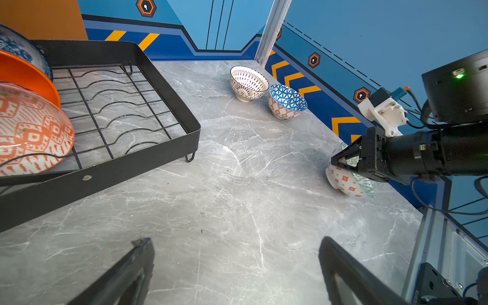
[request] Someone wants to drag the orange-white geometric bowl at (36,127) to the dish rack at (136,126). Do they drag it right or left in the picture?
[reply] Right
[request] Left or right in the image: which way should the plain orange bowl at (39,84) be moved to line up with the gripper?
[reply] Right
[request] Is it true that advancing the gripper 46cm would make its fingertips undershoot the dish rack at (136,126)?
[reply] No
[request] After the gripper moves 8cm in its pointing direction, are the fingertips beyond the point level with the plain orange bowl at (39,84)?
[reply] No
